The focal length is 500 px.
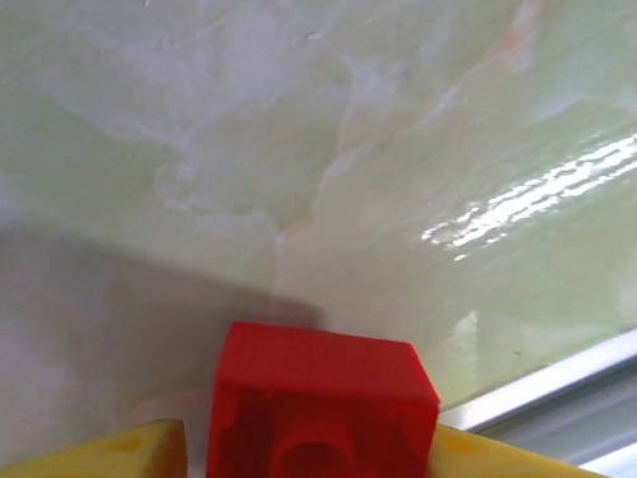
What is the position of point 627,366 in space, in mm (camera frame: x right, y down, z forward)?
(58, 24, 96)

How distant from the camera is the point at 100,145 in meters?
0.081

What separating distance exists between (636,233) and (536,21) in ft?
0.131

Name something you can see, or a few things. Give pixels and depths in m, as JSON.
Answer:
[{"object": "metal rail", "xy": [591, 398], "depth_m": 0.098}, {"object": "red lego", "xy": [317, 450], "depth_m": 0.072}]

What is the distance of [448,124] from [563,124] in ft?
0.061

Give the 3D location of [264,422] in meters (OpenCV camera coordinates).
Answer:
(-0.008, 0.027, 0.071)

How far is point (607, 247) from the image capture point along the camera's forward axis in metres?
0.089

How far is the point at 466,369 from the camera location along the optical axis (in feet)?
0.309

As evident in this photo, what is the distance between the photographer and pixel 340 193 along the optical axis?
85mm

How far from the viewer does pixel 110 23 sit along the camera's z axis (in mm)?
77

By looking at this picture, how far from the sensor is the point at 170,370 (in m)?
0.092

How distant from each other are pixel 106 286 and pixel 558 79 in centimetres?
8.3

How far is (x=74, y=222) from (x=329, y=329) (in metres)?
0.049

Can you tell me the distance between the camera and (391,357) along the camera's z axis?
0.265 feet

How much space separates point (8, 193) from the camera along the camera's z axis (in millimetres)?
82
